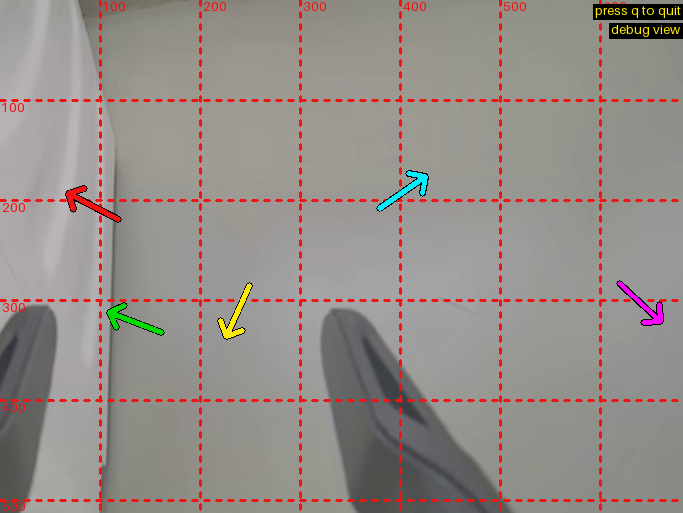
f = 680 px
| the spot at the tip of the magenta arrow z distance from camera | 53.6 centimetres |
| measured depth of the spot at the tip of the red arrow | 42.5 centimetres |
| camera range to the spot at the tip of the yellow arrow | 52.0 centimetres |
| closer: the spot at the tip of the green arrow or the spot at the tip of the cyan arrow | the spot at the tip of the green arrow |
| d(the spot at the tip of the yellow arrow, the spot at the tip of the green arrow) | 9.2 centimetres |
